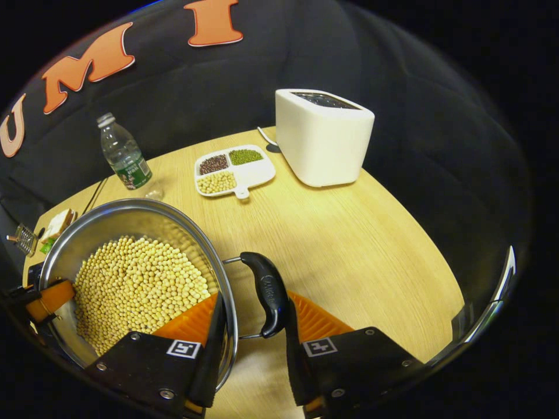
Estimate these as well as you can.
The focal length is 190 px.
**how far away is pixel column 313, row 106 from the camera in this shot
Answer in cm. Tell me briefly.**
Along the camera's viewing axis, pixel column 313, row 106 is 20.4 cm out.

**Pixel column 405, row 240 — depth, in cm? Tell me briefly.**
The camera is separated from pixel column 405, row 240 by 21.9 cm.

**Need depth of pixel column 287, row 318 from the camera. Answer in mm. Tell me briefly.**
Along the camera's viewing axis, pixel column 287, row 318 is 104 mm out.

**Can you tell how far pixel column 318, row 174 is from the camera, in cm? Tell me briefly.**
The distance between the lens and pixel column 318, row 174 is 28.2 cm.

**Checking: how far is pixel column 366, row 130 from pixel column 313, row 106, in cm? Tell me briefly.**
The 3D distance between pixel column 366, row 130 and pixel column 313, row 106 comes to 8.9 cm.

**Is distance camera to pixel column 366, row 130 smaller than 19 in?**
Yes

